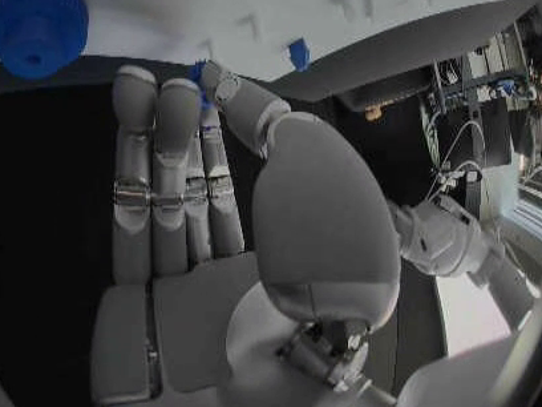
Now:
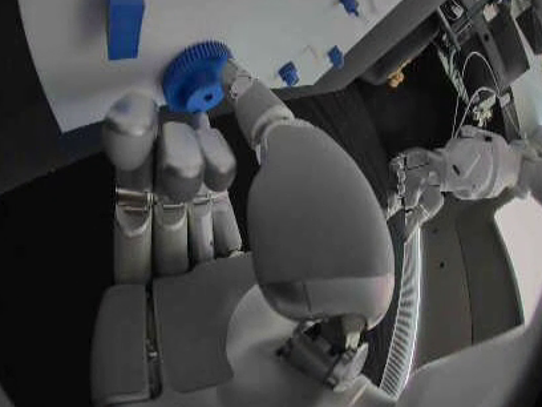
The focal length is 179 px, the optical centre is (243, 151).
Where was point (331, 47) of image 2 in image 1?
[294, 38]
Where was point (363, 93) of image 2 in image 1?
[337, 114]
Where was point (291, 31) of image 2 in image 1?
out of view
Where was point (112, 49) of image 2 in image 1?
moved
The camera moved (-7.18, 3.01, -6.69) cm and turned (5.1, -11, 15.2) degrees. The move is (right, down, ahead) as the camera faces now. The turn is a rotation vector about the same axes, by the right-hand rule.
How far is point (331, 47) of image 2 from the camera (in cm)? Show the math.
In image 1: (294, 38)
Lens distortion: too large to triangulate
Depth by eye ≈ 22.9 cm
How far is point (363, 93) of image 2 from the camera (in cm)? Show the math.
In image 1: (337, 114)
Lens distortion: too large to triangulate
Depth by eye ≈ 242.0 cm
